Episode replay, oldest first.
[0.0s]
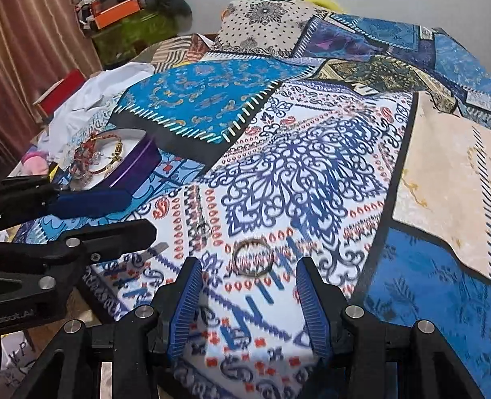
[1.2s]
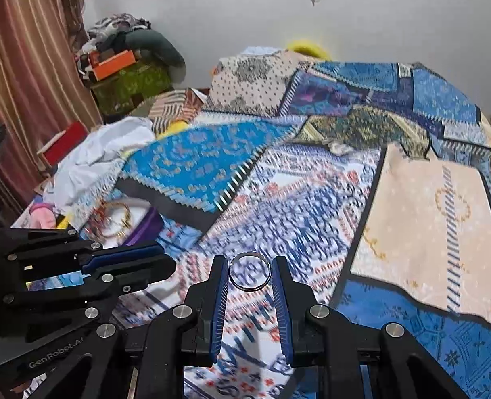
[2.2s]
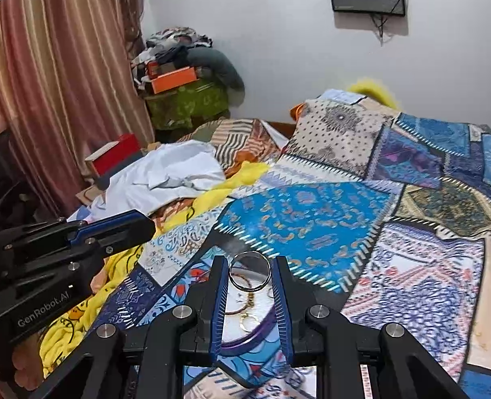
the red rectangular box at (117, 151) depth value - 1087 millimetres
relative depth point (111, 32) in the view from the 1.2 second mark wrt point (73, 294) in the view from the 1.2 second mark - 1117 millimetres
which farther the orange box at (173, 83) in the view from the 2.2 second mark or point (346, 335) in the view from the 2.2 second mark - the orange box at (173, 83) in the view from the 2.2 second mark
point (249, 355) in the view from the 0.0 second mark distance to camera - 90 millimetres
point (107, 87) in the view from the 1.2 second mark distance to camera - 1379 millimetres
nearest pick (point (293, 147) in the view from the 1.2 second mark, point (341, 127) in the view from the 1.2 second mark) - point (293, 147) in the view from the 1.2 second mark
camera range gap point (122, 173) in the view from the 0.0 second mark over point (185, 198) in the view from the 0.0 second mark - 44 millimetres
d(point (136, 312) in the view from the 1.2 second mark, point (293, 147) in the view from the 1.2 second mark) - 282 millimetres
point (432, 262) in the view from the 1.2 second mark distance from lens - 171 millimetres
